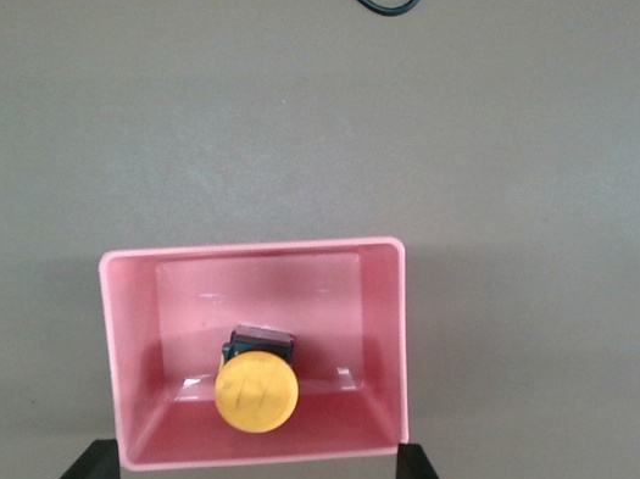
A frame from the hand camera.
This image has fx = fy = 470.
Query: What left-right shift would put the TCP in line with the yellow button?
Result: 0.5 centimeters to the left
Query: What forward advance puts the fingertips level with the yellow button?
Result: 5.4 centimeters
Query: What is the remaining forward travel for the fingers to reach the pink bin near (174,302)?
Result: 13.1 centimeters
Query: What is the up/down distance the TCP must travel in the tool frame to align with the pink bin?
Result: 3.3 centimeters up
Query: Based on this wrist cam shot, is the pink bin left of where the TCP is now? Yes or no?
Result: yes
